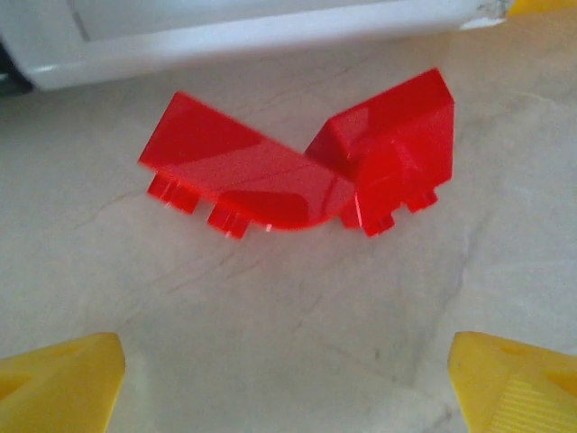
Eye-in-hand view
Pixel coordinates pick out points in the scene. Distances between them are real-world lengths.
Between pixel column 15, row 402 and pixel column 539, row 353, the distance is 101 millimeters.
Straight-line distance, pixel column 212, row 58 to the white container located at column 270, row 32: 15 millimeters.
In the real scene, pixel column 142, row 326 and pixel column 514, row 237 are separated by 125 millimeters, point to point.
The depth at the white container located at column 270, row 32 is 81 millimeters.
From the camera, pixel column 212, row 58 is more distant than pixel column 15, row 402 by 23 millimeters.
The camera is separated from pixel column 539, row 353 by 75 millimeters.
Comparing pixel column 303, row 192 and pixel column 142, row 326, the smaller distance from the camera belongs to pixel column 303, row 192.
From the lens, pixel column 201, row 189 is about 78 millimeters away.
